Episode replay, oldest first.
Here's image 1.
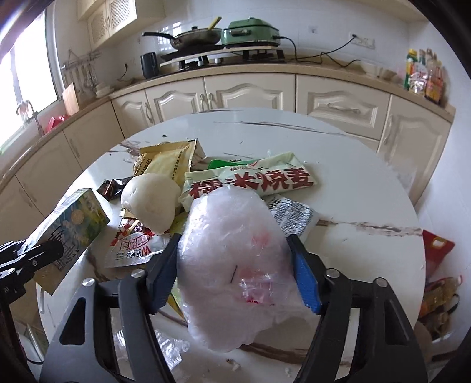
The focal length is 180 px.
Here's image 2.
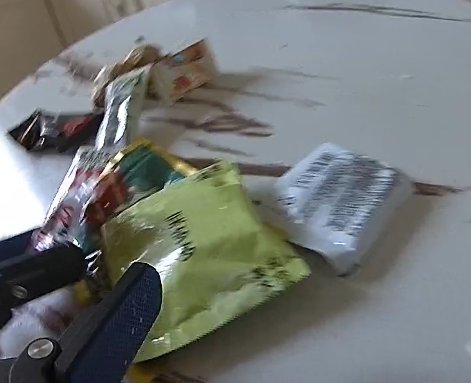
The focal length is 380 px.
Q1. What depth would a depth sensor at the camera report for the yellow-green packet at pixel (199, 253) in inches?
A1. 6.0 in

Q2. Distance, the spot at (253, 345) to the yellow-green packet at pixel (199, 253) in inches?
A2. 1.6 in

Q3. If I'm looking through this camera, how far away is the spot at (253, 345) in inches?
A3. 5.4 in

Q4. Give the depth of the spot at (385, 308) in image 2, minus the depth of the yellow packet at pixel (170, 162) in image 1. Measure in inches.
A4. -2.3 in

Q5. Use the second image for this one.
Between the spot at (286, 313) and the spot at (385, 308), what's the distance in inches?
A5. 1.5 in

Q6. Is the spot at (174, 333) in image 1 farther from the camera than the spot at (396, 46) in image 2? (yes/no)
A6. No

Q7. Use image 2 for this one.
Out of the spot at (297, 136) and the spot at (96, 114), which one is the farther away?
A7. The spot at (96, 114)

